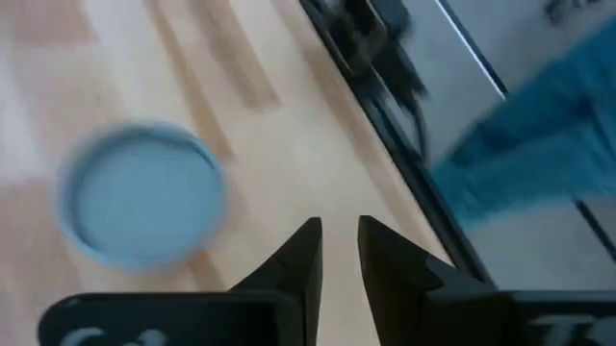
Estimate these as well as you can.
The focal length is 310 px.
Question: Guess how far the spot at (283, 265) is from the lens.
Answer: Around 2.7 inches

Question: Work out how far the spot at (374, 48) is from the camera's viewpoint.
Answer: Around 7.8 inches

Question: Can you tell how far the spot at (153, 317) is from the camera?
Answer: Around 1.4 inches

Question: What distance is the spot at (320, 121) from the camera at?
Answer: Around 8.1 inches

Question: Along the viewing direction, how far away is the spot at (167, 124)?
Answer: Around 6.9 inches

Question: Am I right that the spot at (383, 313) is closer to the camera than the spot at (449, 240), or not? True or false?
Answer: True

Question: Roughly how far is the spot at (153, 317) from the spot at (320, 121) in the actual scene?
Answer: Around 7.1 inches

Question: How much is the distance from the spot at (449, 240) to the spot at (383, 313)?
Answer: Around 5.5 inches

